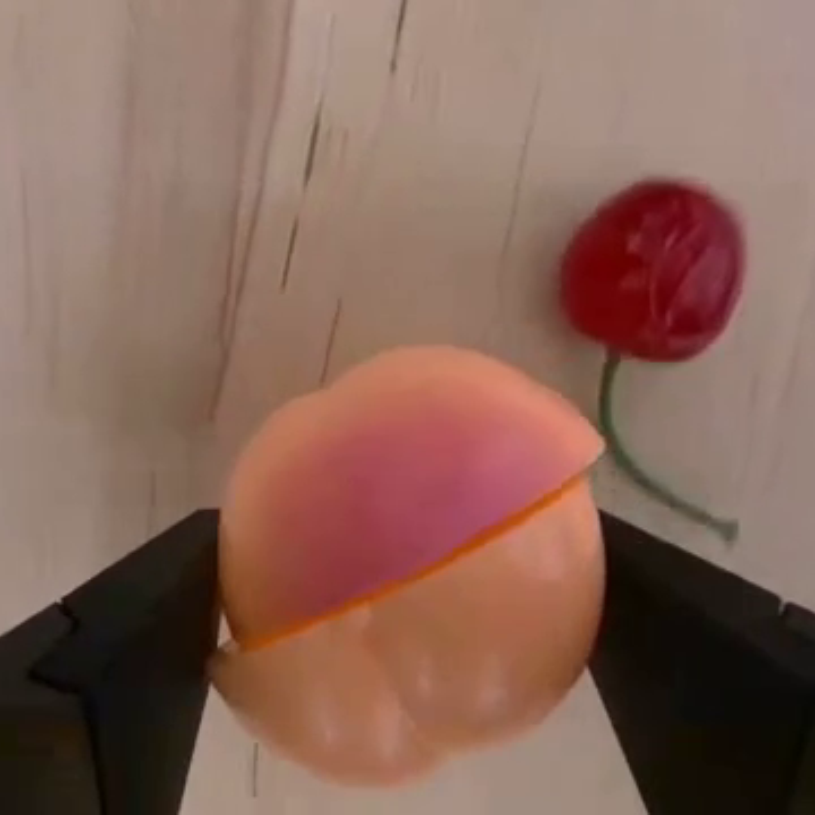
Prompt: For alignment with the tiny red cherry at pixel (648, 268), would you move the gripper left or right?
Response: With the gripper as reference, the tiny red cherry at pixel (648, 268) sits to the right.

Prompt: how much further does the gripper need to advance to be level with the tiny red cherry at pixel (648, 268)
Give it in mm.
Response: Ignoring sideways offset, the tiny red cherry at pixel (648, 268) is ahead of the fingertips along the gripper's pointing direction by 6 millimetres.

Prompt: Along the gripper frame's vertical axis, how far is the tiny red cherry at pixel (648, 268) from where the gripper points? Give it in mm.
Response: The up/down move of the end effector in its own frame that lines it up with the tiny red cherry at pixel (648, 268) is 39 millimetres up.

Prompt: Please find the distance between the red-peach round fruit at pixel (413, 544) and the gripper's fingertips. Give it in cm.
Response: The distance separating the red-peach round fruit at pixel (413, 544) from the fingertips is 3.0 centimetres.

